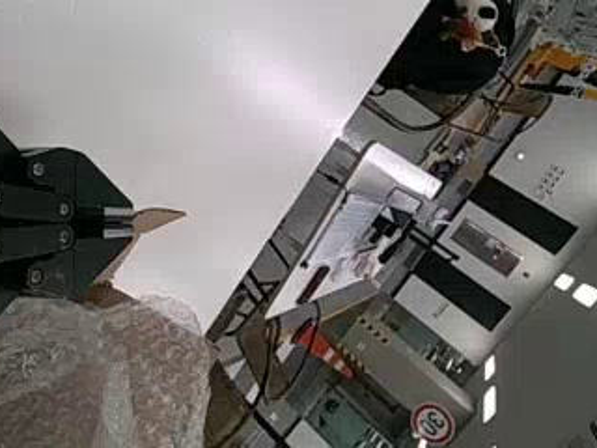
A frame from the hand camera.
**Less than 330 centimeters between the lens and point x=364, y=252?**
yes

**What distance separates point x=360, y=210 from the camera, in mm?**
1241 millimeters

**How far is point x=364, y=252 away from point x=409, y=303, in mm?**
8910 millimeters

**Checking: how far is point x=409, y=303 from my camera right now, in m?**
9.937 meters

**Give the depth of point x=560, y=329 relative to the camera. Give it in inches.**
231.9 inches

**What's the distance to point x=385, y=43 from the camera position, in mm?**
516 millimeters

